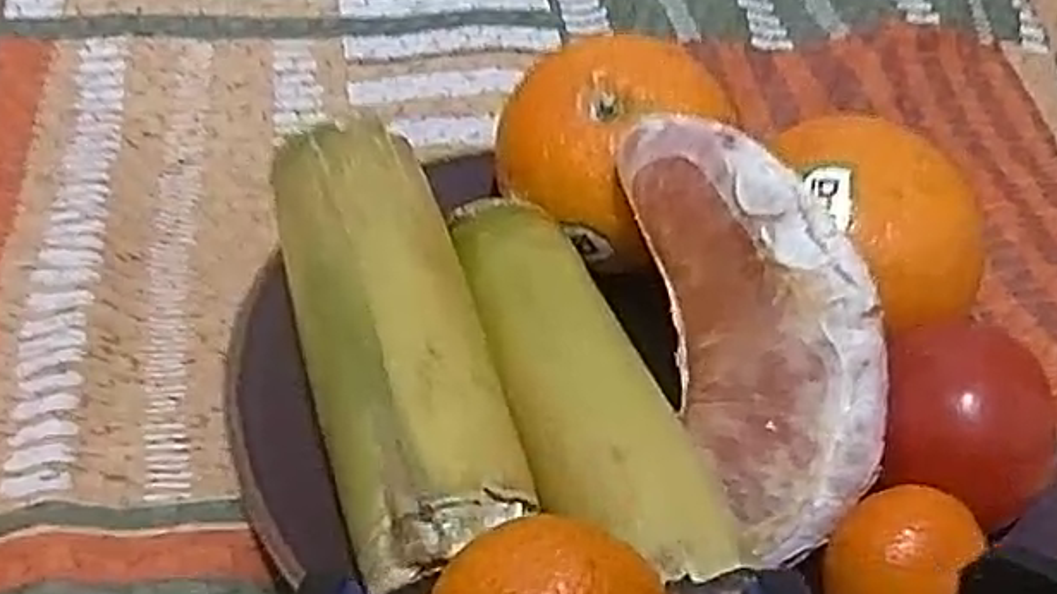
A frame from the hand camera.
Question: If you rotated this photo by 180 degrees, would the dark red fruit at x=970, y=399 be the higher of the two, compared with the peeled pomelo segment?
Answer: yes

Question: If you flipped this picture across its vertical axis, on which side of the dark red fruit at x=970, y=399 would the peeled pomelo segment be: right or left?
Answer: right

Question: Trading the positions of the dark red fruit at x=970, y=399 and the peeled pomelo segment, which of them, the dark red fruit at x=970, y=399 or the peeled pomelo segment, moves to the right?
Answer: the peeled pomelo segment

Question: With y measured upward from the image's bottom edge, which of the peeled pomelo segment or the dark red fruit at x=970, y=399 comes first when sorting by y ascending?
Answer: the dark red fruit

